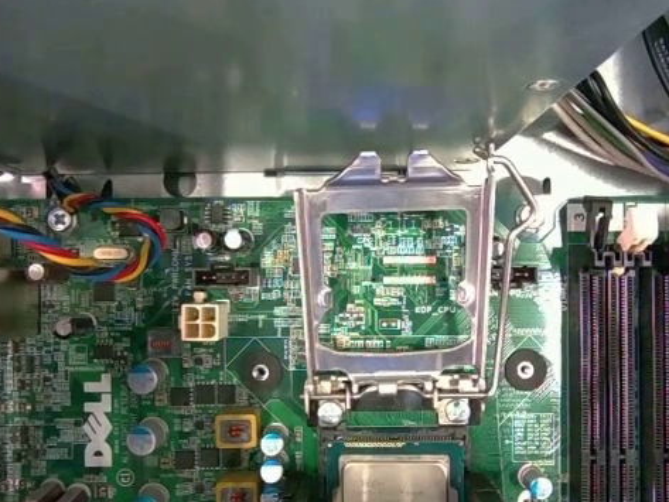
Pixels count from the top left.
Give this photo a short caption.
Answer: Open CPU socket inside a desktop computer
Range to the metal load plate at x=310, y=280 in millimeters? Number only.
Answer: 139
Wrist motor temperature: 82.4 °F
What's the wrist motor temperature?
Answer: The wrist motor temperature is 82.4 °F.
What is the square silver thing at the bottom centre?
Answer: It is a computer processor chip sitting in its socket.
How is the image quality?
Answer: The picture is well lit but a bit soft, so fine details and small print are hard to make out.
Checking: how far is pixel x=453, y=218 from the metal load plate at x=310, y=280 in millimeters? Number only.
Answer: 48
